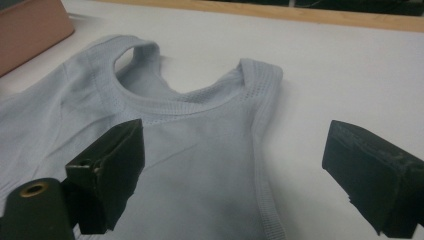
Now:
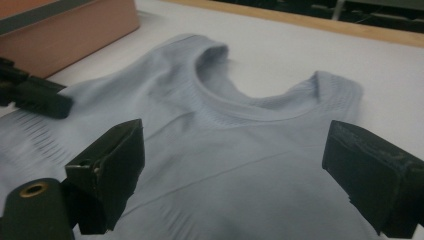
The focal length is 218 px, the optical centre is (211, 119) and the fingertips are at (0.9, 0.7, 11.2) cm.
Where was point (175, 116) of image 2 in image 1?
[89, 123]
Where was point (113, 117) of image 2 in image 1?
[23, 134]
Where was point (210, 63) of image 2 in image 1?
[142, 62]
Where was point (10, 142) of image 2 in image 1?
out of view
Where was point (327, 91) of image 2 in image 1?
[250, 78]
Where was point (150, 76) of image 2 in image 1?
[63, 85]
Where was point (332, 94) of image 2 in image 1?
[254, 80]
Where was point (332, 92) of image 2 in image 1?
[254, 78]
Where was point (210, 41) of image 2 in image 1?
[138, 40]
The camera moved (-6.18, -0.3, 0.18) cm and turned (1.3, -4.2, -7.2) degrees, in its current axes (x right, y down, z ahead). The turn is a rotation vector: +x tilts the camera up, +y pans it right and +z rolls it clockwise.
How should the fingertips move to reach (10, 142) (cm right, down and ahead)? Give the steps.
Same point in image 1: out of view, so can't triangulate
Depth ≈ 22.0 cm
Right of the camera ≈ -20.5 cm
Down from the camera ≈ 2.3 cm
From the fingertips = (right, down, depth) - fingertips = (-20.5, 2.3, 22.0) - (0.9, 0.7, 11.2) = (-21.4, 1.6, 10.8) cm
If I closed now, would that point be between the fingertips? no
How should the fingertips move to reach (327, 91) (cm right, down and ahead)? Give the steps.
Same point in image 1: (250, 78)
Lens distortion: small
With the camera's turn undone = (250, 78) rotated by (-1.3, 4.2, 7.2) degrees = (271, 89)
Parallax in x = 271 - 327 = -56 px
Pixels from centre = 271 - 211 = 60 px
Depth = (focal length * move right - pixels from centre * move ahead) / parallax = (218 * (-6.18) - 60 * 0.18) / (-56) = (-1347.24 - 10.8) / (-56) = -1358.04 / (-56) = 24.3 cm
Right of the camera = (x - centre x) * depth / focal length = (327 - 211) * 24.3 / 218 = 12.9 cm
Down from the camera = (y - centre y) * depth / focal length = (91 - 119) * 24.3 / 218 = -3.1 cm
From the fingertips = (right, down, depth) - fingertips = (12.9, -3.1, 24.3) - (0.9, 0.7, 11.2) = (12.0, -3.8, 13.1) cm
If I closed now, would that point be between the fingertips? no
